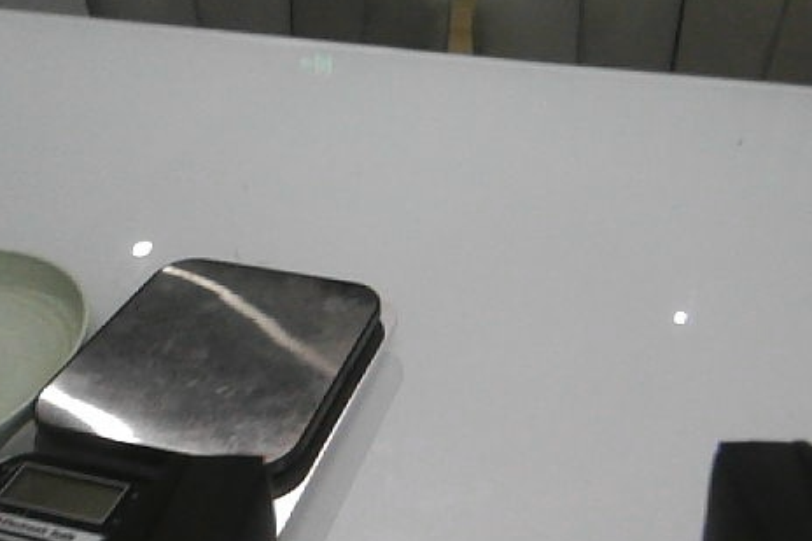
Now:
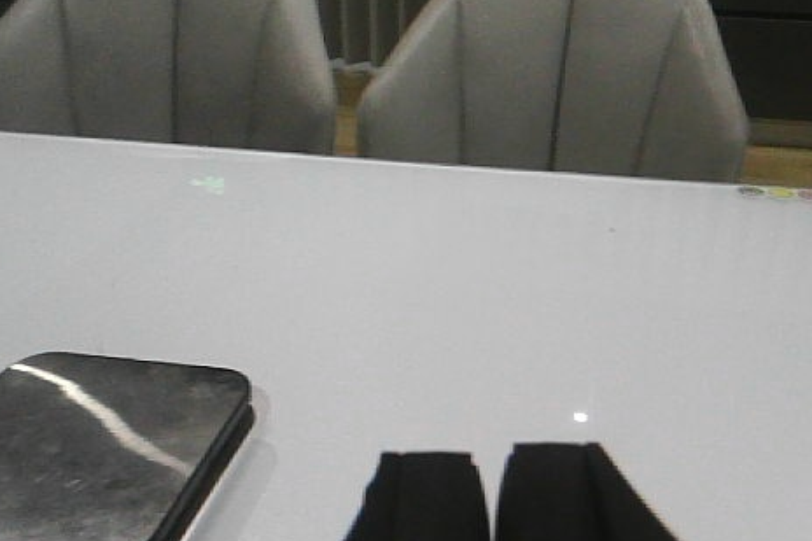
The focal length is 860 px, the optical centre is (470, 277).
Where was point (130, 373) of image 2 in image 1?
[268, 283]
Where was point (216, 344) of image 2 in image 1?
[342, 251]
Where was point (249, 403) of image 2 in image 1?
[379, 318]
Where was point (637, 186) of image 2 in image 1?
[770, 91]
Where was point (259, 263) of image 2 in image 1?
[381, 168]
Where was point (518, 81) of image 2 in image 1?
out of view
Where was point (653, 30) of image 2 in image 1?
out of view
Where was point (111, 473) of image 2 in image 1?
[256, 381]
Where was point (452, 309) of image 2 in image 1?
[572, 223]
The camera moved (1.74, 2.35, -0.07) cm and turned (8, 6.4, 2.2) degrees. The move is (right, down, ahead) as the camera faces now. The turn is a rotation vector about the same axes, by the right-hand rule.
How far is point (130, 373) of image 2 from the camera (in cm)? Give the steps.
Same point in image 1: (268, 283)
Lens distortion: small
With the camera's turn undone = (268, 283) rotated by (-8, -6.4, -2.2) degrees = (163, 416)
Parallax in y = 416 - 373 = 43 px
Pixels from centre = 416 - 277 = 139 px
Depth = (focal length · move down - pixels from centre · move ahead) / parallax = (860 · 2.35 - 139 · (-0.07)) / 43 = (2021 - (-9.73)) / 43 = 2030.73 / 43 = 47.2 cm
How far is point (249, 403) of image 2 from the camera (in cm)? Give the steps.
Same point in image 1: (379, 318)
Lens distortion: small
With the camera's turn undone = (379, 318) rotated by (-8, -6.4, -2.2) degrees = (282, 447)
Parallax in y = 447 - 403 = 44 px
Pixels from centre = 447 - 277 = 170 px
Depth = (focal length · move down - pixels from centre · move ahead) / parallax = (860 · 2.35 - 170 · (-0.07)) / 44 = (2021 - (-11.9)) / 44 = 2032.9 / 44 = 46.2 cm
